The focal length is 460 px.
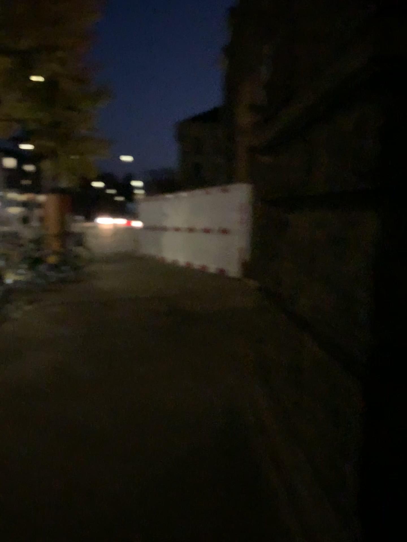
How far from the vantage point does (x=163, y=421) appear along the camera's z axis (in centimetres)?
301

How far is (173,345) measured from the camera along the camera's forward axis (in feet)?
16.0

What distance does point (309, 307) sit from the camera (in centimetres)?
190

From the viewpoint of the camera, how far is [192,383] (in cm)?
373

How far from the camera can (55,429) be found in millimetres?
2889

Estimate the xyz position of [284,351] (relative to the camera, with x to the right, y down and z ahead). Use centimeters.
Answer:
(42, 45, 238)

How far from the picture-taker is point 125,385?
3.66m

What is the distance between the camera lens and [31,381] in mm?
3777

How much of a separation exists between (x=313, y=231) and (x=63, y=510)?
168 cm

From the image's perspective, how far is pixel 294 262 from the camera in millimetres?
2164

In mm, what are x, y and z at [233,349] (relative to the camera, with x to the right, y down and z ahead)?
(315, 871, 4727)

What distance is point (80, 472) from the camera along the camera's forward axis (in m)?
2.40

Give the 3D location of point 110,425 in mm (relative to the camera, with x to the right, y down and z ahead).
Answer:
(-594, 1033, 2945)

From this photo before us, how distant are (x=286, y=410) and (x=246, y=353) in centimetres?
220
